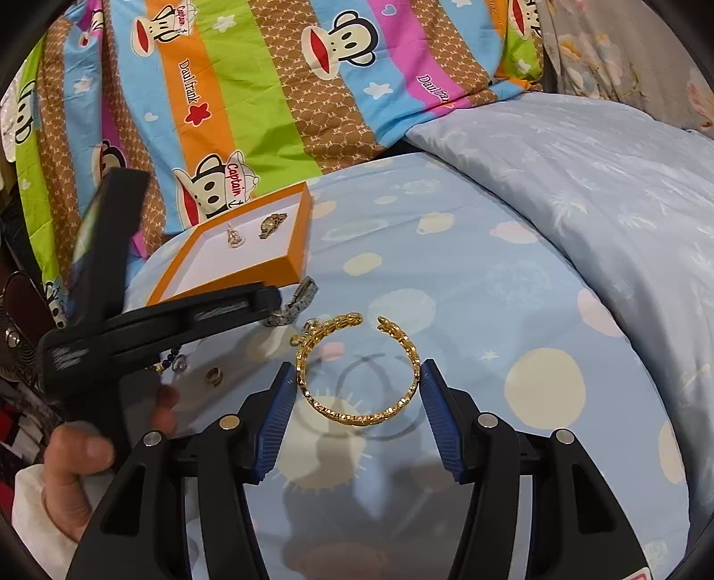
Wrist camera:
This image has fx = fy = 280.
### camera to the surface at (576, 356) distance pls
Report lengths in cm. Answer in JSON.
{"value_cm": 12.9}

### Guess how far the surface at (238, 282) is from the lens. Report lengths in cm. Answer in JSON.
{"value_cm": 24.7}

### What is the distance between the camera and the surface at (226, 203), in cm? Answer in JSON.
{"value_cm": 53.7}

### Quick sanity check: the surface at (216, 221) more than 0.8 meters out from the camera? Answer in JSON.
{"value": false}

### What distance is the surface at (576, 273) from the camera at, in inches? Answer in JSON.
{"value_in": 6.8}

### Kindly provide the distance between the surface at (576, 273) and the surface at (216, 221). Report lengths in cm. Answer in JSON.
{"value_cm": 48.7}

